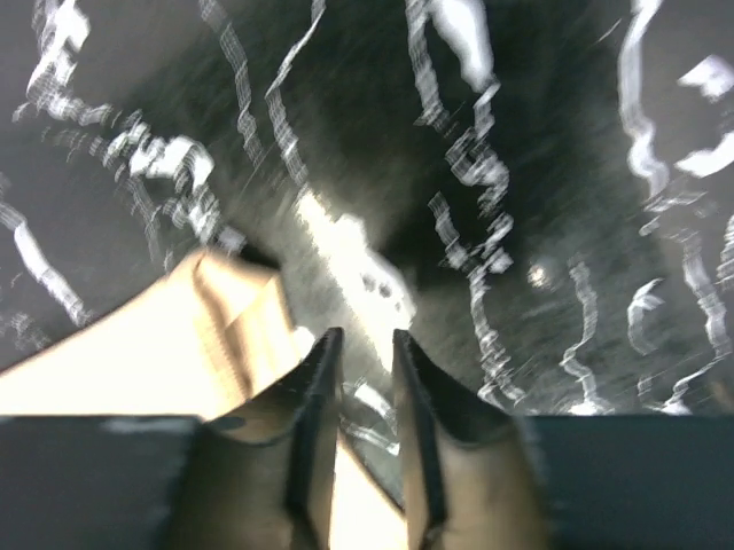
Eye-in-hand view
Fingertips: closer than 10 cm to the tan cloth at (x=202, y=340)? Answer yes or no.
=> yes
